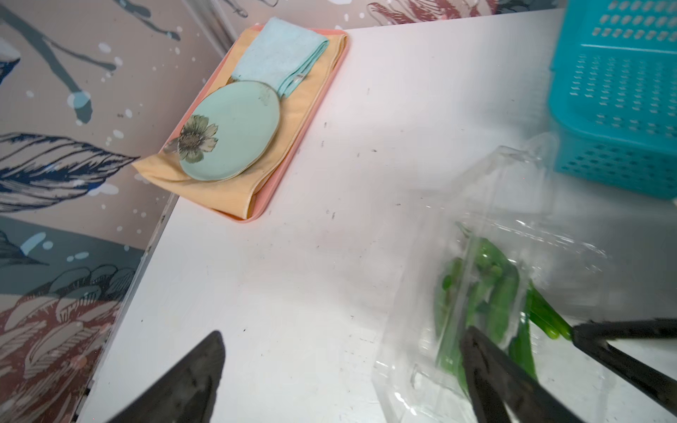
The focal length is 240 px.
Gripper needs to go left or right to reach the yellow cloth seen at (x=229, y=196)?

left

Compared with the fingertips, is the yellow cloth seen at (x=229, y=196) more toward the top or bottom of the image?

top

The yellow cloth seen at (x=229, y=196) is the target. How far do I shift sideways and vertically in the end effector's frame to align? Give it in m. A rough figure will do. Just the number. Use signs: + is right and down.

[-0.16, 0.05]

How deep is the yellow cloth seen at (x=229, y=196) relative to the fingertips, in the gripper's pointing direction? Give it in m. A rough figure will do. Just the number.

0.25

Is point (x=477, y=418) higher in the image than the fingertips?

no

